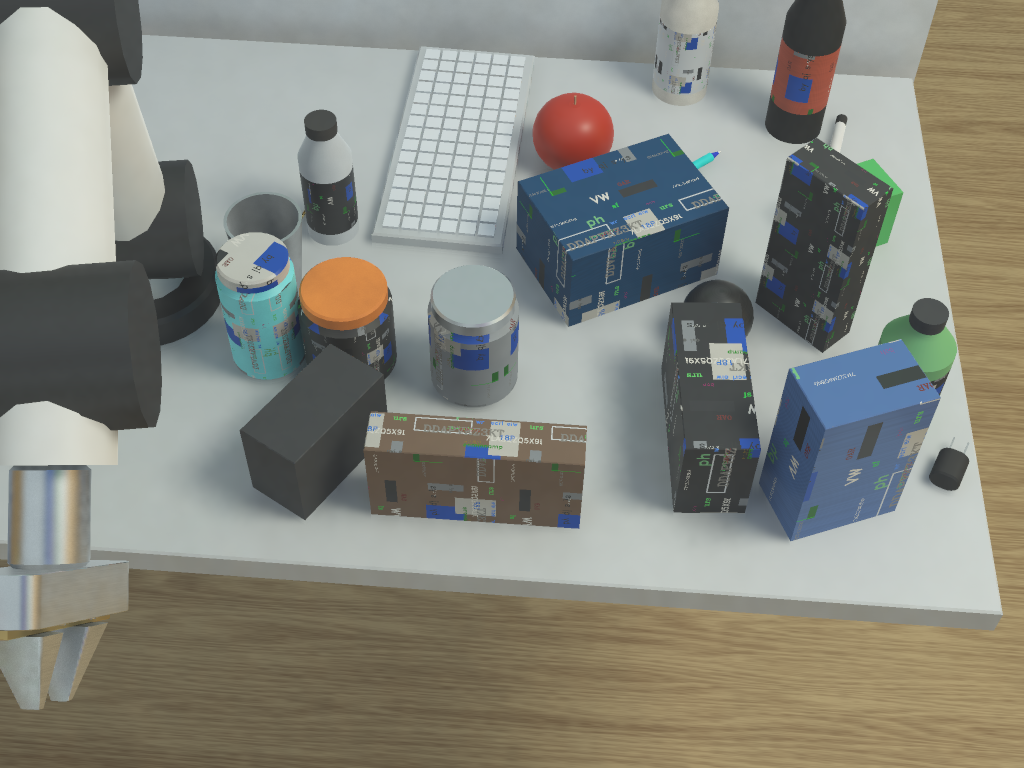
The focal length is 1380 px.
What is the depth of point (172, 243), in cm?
120.3
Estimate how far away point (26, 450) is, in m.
0.809
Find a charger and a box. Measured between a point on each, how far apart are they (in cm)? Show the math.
Charger: pixel (949, 468), depth ~ 117.5 cm
Box: pixel (846, 438), depth ~ 105.1 cm
Offset across the image ~ 12.2 cm
Depth offset = 117.5 - 105.1 = 12.4 cm
Distance = sqrt(offset across the image**2 + depth offset**2) = sqrt(12.2**2 + 12.4**2) = 17.4 cm
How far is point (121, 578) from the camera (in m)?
0.878
